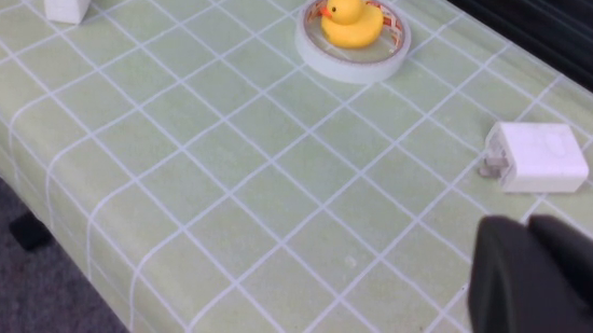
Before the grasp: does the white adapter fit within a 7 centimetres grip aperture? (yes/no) Yes.
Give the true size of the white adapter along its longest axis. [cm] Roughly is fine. About 7 centimetres.
